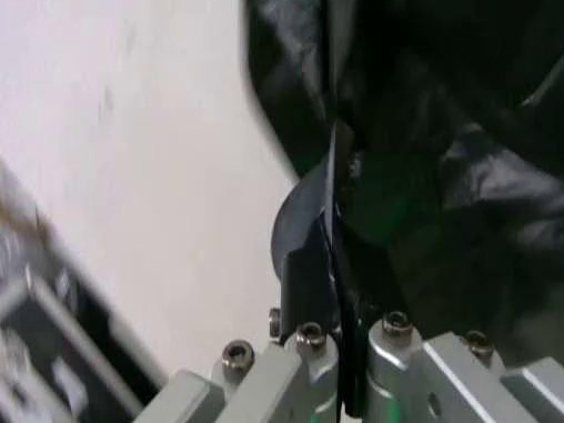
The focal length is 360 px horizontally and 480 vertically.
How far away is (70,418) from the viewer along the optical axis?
3.297ft

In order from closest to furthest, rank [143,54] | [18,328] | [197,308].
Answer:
[143,54], [197,308], [18,328]

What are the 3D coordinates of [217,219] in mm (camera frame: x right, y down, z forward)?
(-93, 8, 522)

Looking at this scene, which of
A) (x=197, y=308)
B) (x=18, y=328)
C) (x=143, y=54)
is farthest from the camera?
(x=18, y=328)

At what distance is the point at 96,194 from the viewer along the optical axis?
606 mm

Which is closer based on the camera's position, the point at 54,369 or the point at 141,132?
the point at 141,132

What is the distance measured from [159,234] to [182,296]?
0.098 meters

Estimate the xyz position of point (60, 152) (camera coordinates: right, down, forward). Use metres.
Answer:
(-0.363, -0.072, 0.601)

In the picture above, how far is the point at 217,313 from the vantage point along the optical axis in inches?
24.05

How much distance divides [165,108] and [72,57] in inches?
5.94

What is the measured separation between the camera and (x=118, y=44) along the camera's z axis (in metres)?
0.465

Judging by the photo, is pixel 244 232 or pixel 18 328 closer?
pixel 244 232

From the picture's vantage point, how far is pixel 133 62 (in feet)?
1.532

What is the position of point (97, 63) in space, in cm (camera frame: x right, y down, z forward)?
(-24.6, -14.7, 49.2)

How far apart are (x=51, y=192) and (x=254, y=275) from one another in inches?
15.90

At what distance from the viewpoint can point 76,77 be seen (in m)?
0.518

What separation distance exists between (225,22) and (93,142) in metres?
0.288

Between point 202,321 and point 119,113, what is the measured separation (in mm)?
289

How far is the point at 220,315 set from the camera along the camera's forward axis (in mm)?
611

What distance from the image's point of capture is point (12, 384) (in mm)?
958

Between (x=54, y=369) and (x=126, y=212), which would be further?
(x=54, y=369)

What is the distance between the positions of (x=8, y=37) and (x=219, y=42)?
35.9cm

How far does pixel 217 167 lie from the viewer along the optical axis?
1.574 feet
